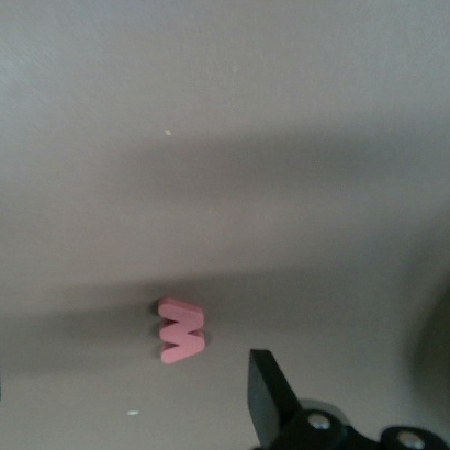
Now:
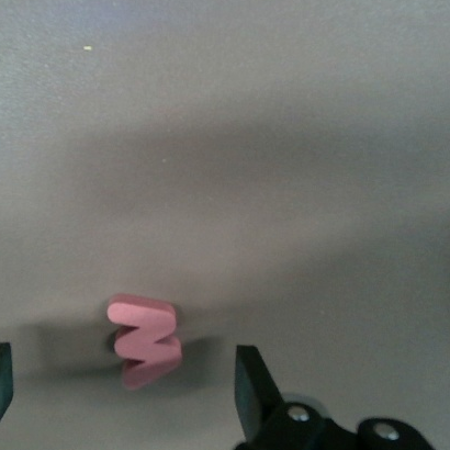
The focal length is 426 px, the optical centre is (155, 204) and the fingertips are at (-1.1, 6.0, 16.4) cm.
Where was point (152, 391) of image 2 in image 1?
[183, 365]
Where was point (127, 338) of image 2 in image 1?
[168, 328]
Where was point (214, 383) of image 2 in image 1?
[236, 359]
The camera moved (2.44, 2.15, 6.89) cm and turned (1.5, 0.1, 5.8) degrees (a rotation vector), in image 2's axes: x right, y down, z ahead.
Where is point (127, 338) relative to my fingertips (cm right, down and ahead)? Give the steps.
In image 1: (168, 328)
Lens distortion: small
Corrected for the turn = (168, 328) rotated by (-1.5, -0.1, -5.8) degrees = (180, 338)
Shift in x = 180 - 127 = 53 px
Pixels from centre = 180 - 155 = 25 px
Depth = (focal length × move right - pixels from centre × move ahead) / shift = (426 × 2.44 - 25 × 6.89) / 53 = (1039.44 - 172.25) / 53 = 867.19 / 53 = 16.4 cm
Right of the camera = (x - centre x) × depth / focal length = (127 - 155) × 16.4 / 426 = -1.1 cm
Down from the camera = (y - centre y) × depth / focal length = (338 - 204) × 16.4 / 426 = 5.2 cm
From the fingertips = (right, down, depth) - fingertips = (-1.1, 5.2, 16.4) - (-1.1, 6.0, 16.4) = (0.0, -0.8, 0.0) cm
Between the fingers? yes
